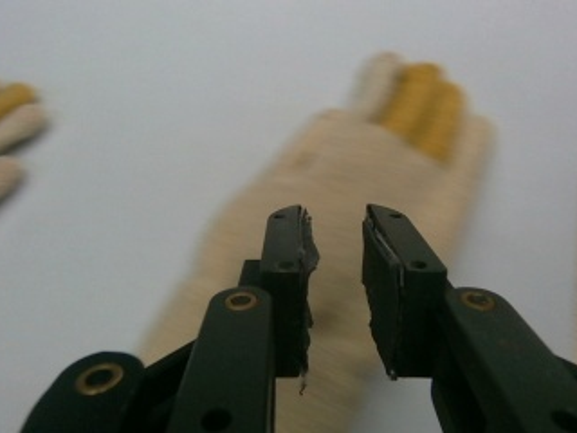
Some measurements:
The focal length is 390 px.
more distant of the point at (374, 62) / the point at (507, 293):
The point at (374, 62)
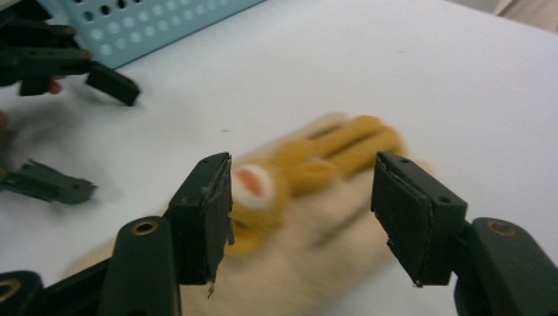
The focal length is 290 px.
more distant of the point at (75, 265) / the point at (132, 165):
The point at (132, 165)
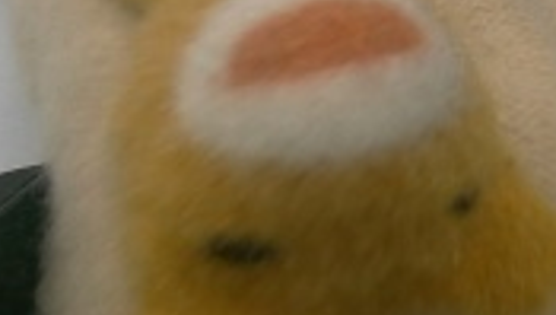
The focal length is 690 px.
more distant of the point at (33, 97) / the point at (55, 313):
The point at (33, 97)
